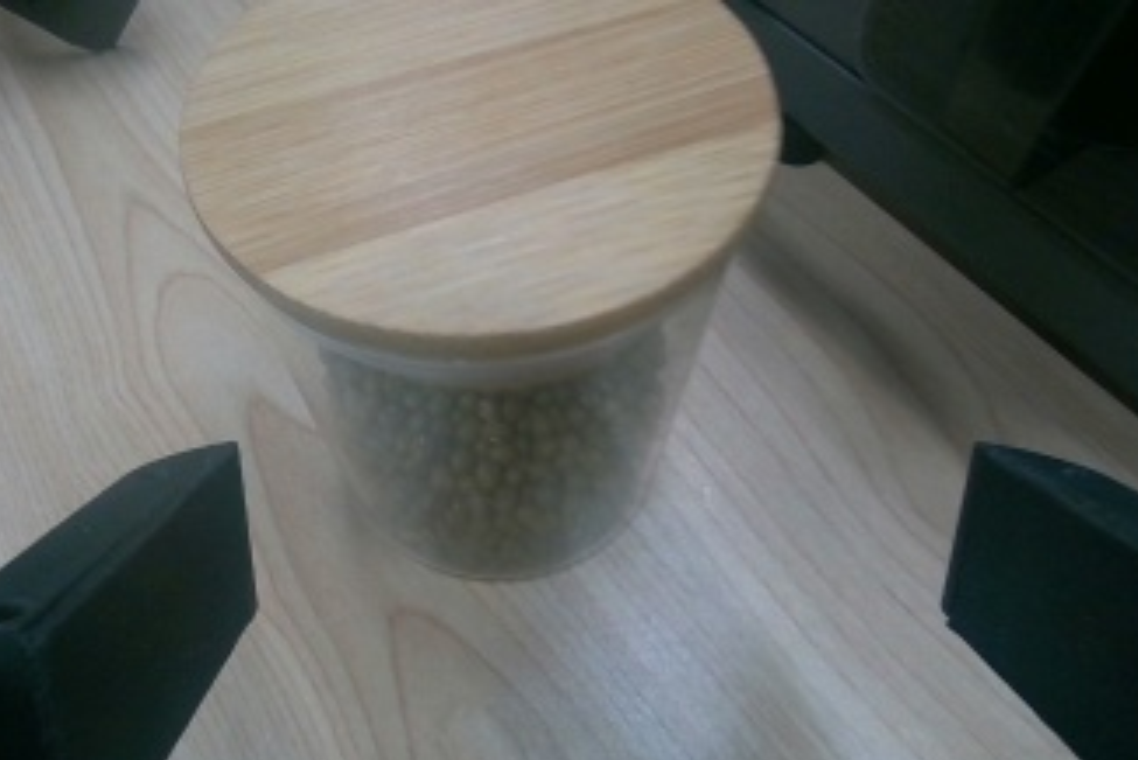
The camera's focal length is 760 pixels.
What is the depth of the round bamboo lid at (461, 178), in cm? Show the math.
Real span ≈ 5.8 cm
Edges: (187, 178), (765, 178)
Apparent span = 765 - 187 = 578 px
Distance = focal length × real span / apparent span = 760 × 5.8 / 578 = 7.6 cm
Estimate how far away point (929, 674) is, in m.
0.120
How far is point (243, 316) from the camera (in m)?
0.155
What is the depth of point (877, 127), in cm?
14.8
